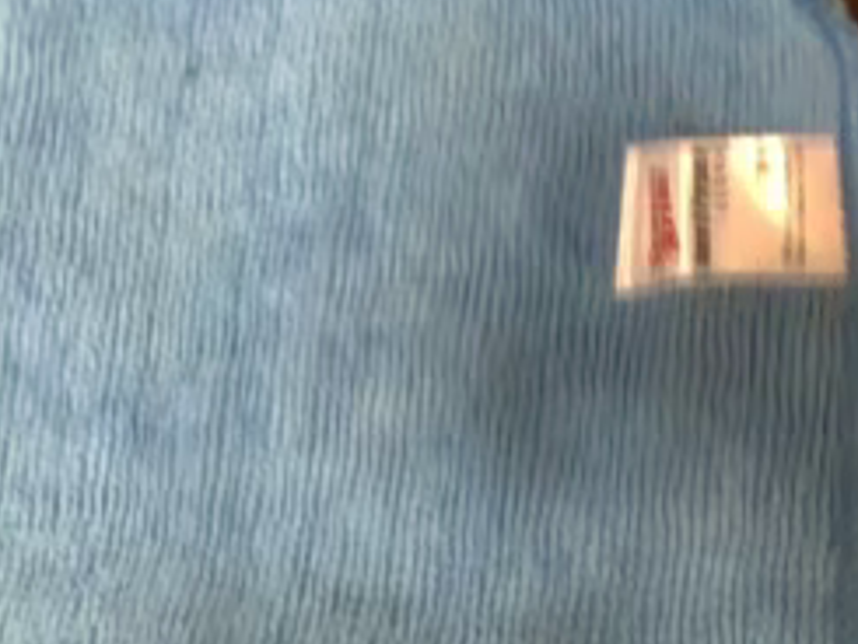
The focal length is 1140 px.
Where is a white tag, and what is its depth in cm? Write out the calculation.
Position in the image: (726, 197)
Edge pixels: (621, 217), (837, 205)
Size in pixels = sqrt((837 - 621)**2 + (217 - 205)**2) = 216 px
Actual size ~ 3.1 cm
Depth = focal length * actual size / size in pixels = 1140 * 3.1 / 216 = 16.4 cm
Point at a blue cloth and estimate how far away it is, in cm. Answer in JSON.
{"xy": [36, 362], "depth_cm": 18.2}
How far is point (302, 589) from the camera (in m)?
0.171
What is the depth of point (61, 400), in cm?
18.1
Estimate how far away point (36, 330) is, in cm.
18.2
